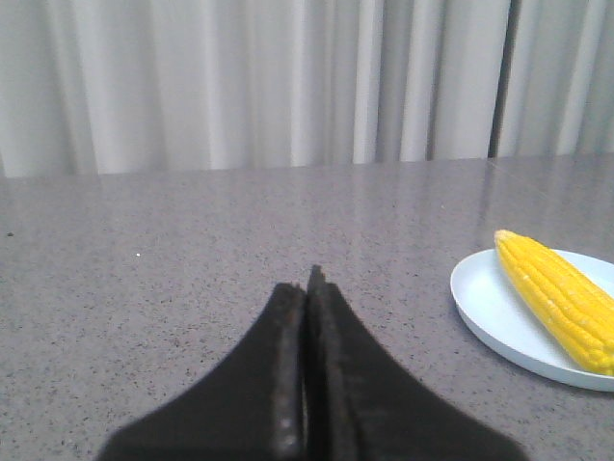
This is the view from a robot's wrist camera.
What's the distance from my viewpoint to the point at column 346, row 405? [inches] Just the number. 3
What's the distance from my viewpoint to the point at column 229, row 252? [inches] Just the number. 20
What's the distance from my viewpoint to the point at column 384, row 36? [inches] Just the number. 29
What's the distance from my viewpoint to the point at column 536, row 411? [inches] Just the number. 12
